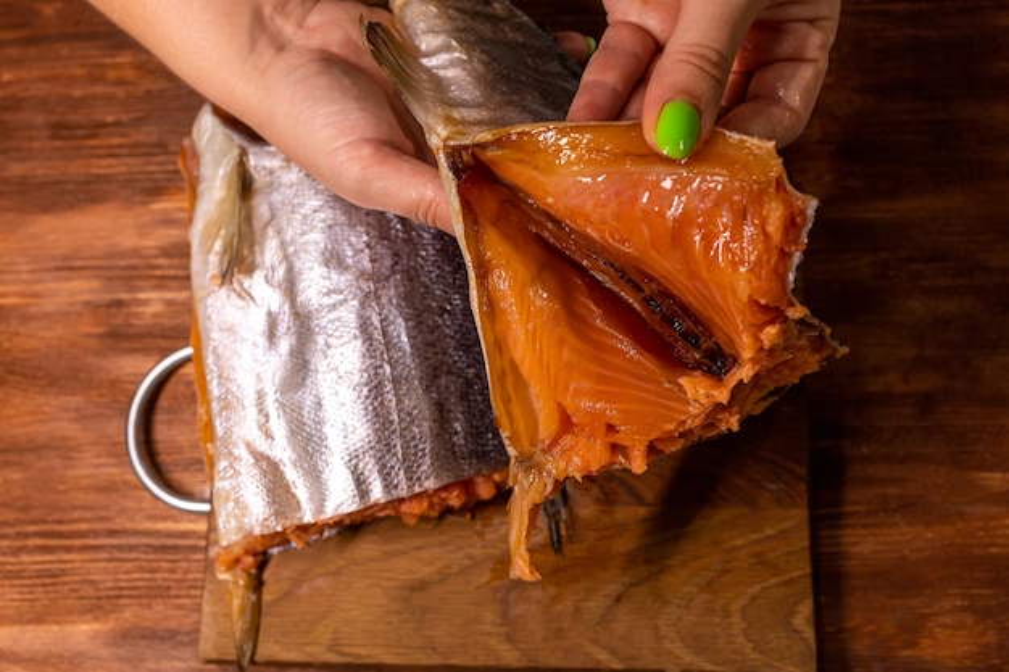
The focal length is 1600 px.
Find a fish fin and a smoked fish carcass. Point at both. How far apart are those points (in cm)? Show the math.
Fish fin: at (231, 219), depth: about 52.9 cm
Smoked fish carcass: at (324, 363), depth: about 51.3 cm
Offset across the image: about 5.7 cm
Depth offset = 52.9 - 51.3 = 1.6 cm
Straight-line distance = sqrt(offset across the image^2 + depth offset^2) = sqrt(5.7^2 + 1.6^2) = 5.9 cm
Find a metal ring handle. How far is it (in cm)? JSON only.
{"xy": [141, 435], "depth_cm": 55.9}
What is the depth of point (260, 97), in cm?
51.8
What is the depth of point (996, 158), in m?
0.564
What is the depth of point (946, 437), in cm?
53.4
